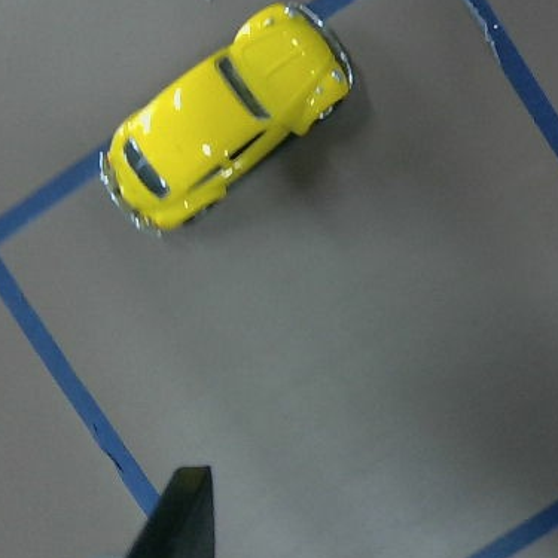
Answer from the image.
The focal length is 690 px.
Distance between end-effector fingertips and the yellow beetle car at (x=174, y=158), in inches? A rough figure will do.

6 in.

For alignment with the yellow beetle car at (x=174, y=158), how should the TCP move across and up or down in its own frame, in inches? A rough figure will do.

Left: 3 in, up: 3 in.

